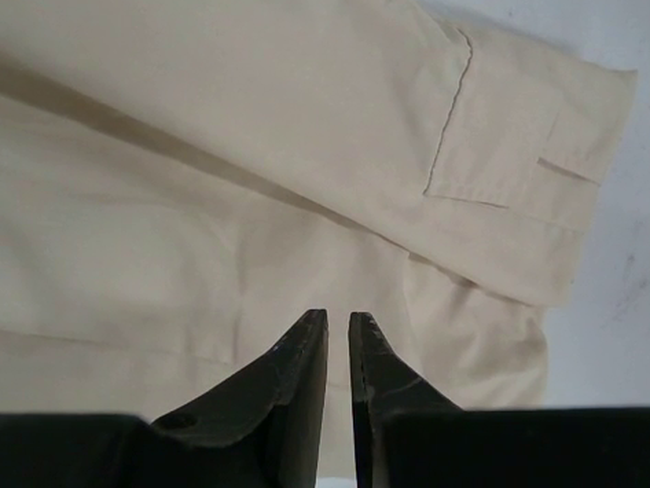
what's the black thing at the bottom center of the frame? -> the gripper's two fingers
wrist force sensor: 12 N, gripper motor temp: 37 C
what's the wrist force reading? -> 12 N
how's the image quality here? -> a bit soft, with dim, muted light
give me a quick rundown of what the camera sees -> A beige piece of cloth, probably a garment, lies folded over itself and fills most of the view. It has visible seams and a stitched pocket-like patch at the upper right. It rests on a pale surface, with two black gripper fingers in front of it.
whether pixel x=88, y=451 is farther from the viewer than the flap pocket located at x=514, y=154
(Y/N) -> N
